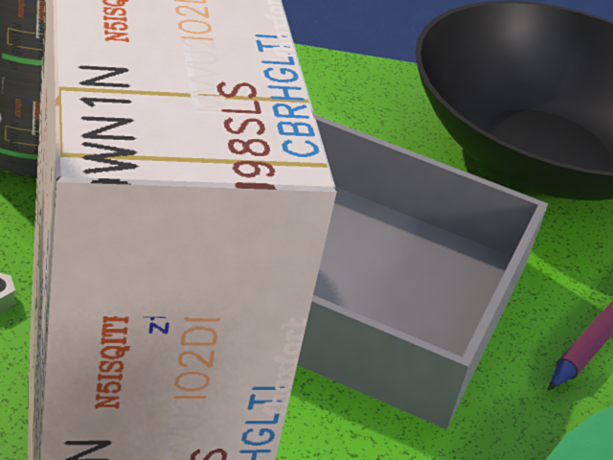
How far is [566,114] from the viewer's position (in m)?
0.72

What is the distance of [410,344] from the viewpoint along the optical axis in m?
0.50

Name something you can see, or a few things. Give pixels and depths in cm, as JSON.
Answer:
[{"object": "bowl", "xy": [526, 93], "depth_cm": 72.6}]

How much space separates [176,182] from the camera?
0.27 metres

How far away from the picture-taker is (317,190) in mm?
273

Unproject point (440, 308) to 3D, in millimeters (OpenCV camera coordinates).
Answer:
(60, 35, 573)

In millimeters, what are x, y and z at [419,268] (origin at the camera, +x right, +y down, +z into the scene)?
(53, 18, 593)

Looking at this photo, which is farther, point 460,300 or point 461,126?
point 461,126

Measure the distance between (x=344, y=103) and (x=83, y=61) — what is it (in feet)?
1.35

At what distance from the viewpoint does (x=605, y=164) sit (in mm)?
688

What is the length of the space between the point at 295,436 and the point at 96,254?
24.5 centimetres

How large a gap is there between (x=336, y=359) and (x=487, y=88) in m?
0.25

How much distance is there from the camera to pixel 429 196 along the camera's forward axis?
2.010 ft

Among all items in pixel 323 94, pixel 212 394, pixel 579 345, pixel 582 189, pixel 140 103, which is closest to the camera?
pixel 140 103

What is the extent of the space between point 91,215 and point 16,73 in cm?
31.1

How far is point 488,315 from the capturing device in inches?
20.59

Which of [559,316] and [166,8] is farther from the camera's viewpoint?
[559,316]

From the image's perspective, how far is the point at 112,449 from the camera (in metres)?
0.32
